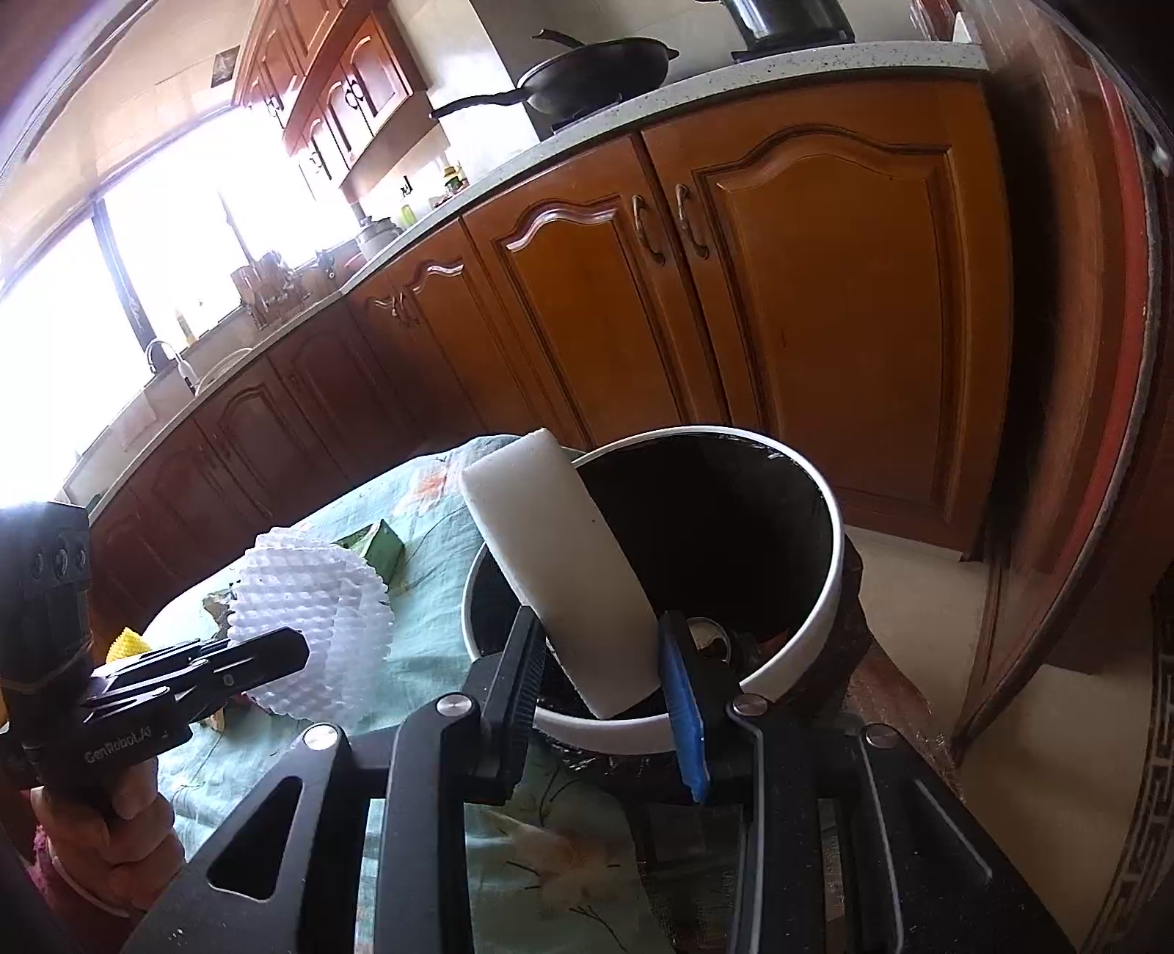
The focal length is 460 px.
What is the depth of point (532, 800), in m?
0.17
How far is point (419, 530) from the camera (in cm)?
34.3
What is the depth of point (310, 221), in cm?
141.4
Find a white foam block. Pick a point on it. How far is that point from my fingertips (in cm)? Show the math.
Where the fingertips would meet: at (602, 628), depth: about 12.9 cm
White foam block: at (540, 521), depth: about 12.3 cm
Forward = object depth - fingertip depth = 12.3 - 12.9 = -0.6 cm
Right of the fingertips: about -1.7 cm
Down from the fingertips: about -3.2 cm
Straight-line distance = sqrt(forward^2 + right^2 + down^2) = sqrt((-0.6)^2 + (-1.7)^2 + (-3.2)^2) = 3.7 cm
